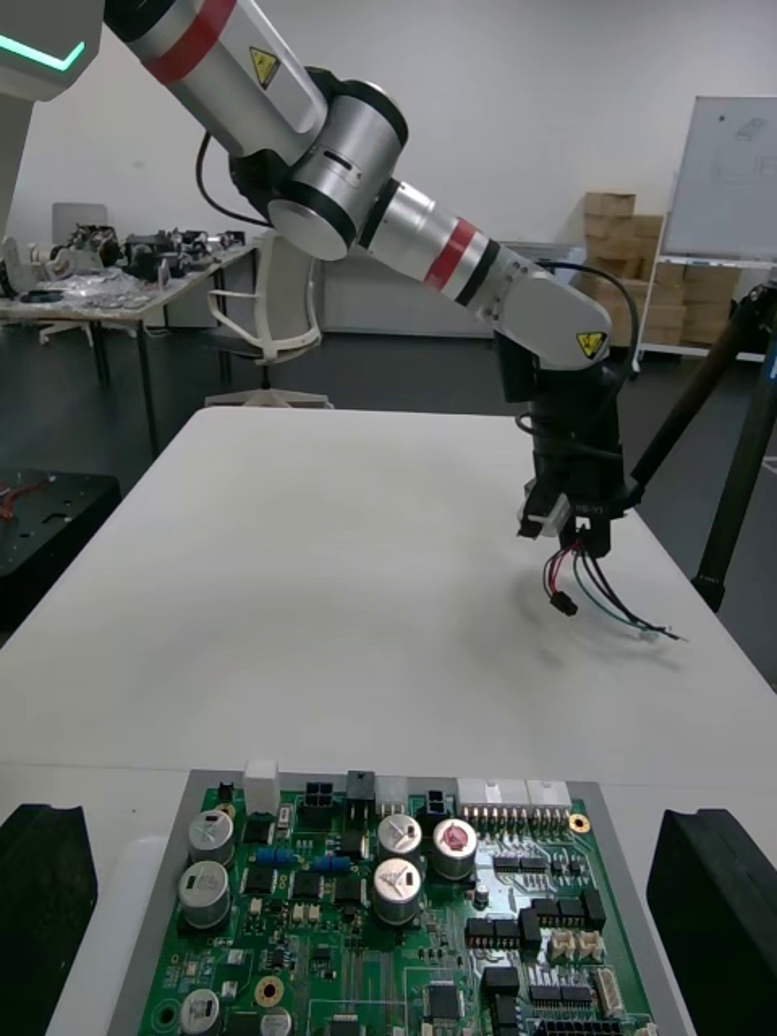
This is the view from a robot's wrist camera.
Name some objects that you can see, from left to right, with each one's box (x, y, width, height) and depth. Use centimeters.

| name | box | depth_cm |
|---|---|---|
| cluttered work desk | [0, 243, 259, 215] | 261.4 |
| cluttered work desk | [0, 408, 777, 487] | 69.7 |
| white office chair | [39, 202, 97, 148] | 444.1 |
| green circuit board | [138, 787, 519, 249] | 22.3 |
| white office chair | [206, 233, 126, 177] | 311.9 |
| cardboard box | [584, 193, 52, 24] | 441.2 |
| cardboard box | [584, 215, 51, 25] | 446.8 |
| cardboard box | [586, 236, 55, 25] | 453.8 |
| black tripod | [630, 280, 147, 332] | 103.4 |
| cardboard box | [633, 215, 31, 26] | 440.8 |
| cardboard box | [635, 238, 22, 42] | 445.2 |
| cardboard box | [644, 304, 42, 38] | 445.9 |
| cardboard box | [646, 327, 37, 18] | 453.0 |
| cardboard box | [656, 264, 30, 29] | 433.8 |
| whiteboard | [662, 97, 115, 162] | 396.2 |
| cardboard box | [683, 303, 47, 42] | 449.3 |
| cardboard box | [685, 267, 56, 37] | 438.2 |

